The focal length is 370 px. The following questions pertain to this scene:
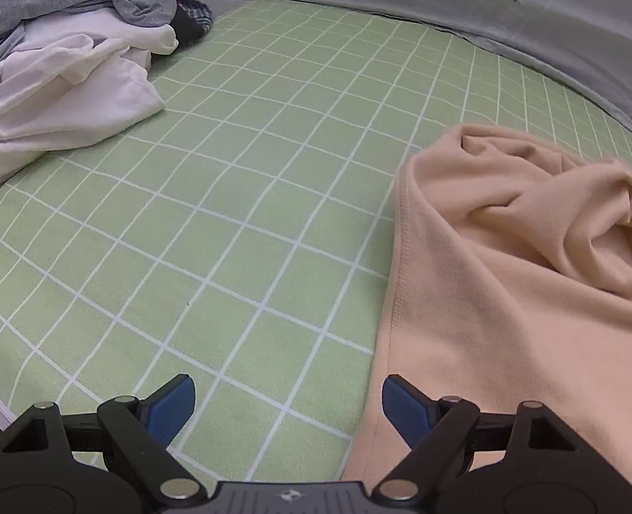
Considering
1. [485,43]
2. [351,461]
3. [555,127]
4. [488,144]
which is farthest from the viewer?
[485,43]

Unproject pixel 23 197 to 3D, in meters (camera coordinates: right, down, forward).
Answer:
(-0.252, -0.060, 0.247)

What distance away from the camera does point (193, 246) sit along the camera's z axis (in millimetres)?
228

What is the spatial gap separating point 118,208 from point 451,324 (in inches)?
9.37

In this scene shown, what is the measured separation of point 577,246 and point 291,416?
0.746 feet

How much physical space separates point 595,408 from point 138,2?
547 mm

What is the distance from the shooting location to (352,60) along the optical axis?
15.05 inches

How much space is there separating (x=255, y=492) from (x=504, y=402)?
175 millimetres

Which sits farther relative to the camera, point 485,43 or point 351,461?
point 485,43

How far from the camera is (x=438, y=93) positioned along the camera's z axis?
356 millimetres

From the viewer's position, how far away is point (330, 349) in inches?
7.73

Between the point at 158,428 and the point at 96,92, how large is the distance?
0.308 m

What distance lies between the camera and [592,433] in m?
0.167

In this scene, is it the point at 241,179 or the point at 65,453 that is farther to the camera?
the point at 241,179

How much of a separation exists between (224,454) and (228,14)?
562 millimetres

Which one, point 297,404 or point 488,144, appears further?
point 488,144

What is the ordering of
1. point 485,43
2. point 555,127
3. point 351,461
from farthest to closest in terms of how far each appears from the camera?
point 485,43 → point 555,127 → point 351,461

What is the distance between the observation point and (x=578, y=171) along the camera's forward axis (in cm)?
21.8

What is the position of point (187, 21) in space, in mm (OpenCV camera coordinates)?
(-154, -306, 382)

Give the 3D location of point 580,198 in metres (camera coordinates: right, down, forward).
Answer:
(0.191, -0.047, 0.217)

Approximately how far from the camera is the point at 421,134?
0.310 meters

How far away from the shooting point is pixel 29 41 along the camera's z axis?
0.768ft

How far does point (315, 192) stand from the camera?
260mm
